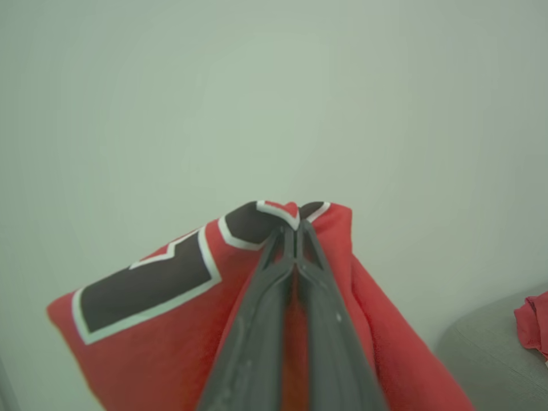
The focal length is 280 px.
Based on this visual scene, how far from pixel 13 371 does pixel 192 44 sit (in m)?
0.700

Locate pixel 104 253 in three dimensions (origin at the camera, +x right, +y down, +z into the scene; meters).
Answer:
(-0.316, 0.091, 0.523)

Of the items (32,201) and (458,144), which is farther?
(458,144)

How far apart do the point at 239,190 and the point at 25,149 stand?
37.5cm

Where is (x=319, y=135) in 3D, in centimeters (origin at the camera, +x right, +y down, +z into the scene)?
(9.7, -14.5, 57.0)

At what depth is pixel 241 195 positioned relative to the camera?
1.831 feet

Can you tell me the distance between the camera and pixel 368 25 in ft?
1.836

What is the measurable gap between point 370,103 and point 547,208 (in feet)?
2.027

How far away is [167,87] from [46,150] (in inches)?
9.33

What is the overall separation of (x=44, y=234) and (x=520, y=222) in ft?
3.622

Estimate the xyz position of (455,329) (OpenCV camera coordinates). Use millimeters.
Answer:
(425, 289, 588)

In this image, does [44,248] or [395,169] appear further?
[395,169]

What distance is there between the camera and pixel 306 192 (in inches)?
22.82

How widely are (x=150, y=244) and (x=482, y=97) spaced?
82.2 centimetres

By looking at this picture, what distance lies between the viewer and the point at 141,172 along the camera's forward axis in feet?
1.712

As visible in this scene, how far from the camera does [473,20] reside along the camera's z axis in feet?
1.984

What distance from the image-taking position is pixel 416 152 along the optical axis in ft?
2.015

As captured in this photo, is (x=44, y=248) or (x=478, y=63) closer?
(x=44, y=248)

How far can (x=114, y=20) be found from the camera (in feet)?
1.587

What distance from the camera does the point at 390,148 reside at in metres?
0.602

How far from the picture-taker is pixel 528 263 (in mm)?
697
